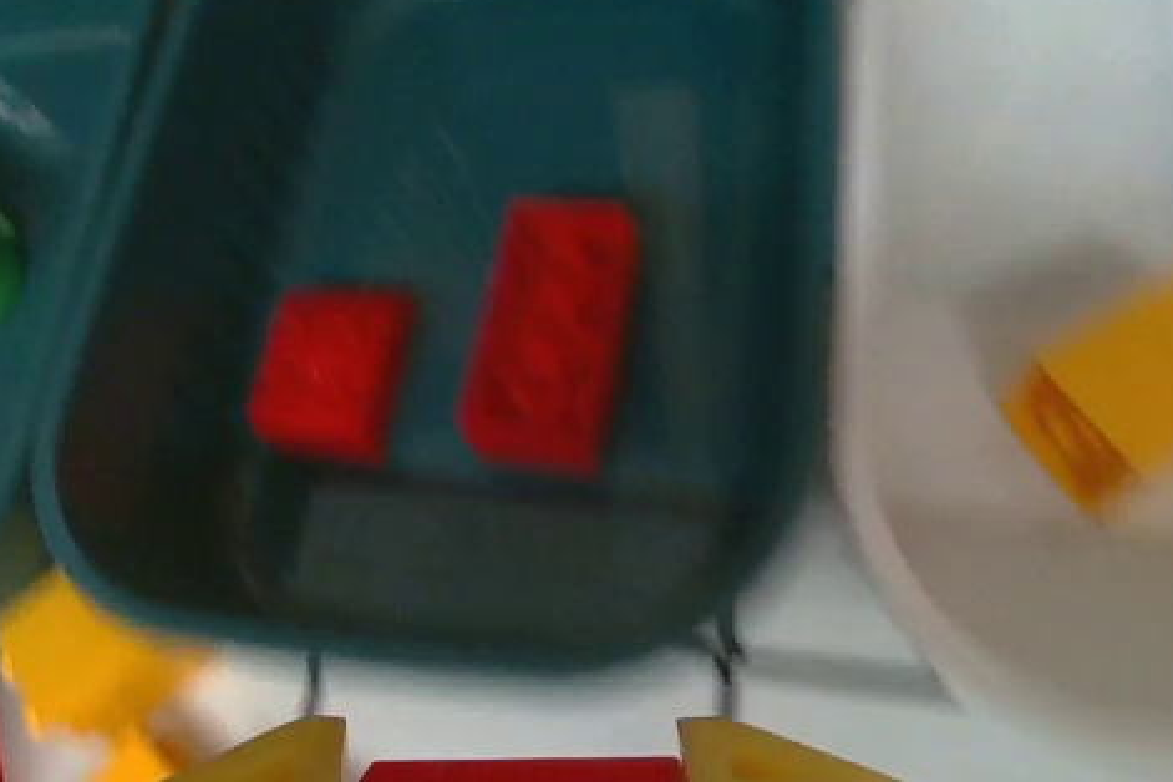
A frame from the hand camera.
The red lego located at (539,392) — how wide is it in reality in cm? Just the number.
4
Estimate depth: the red lego located at (539,392). Answer in cm. Just the number.
23
The red lego located at (539,392) length in cm? Just the number.
7
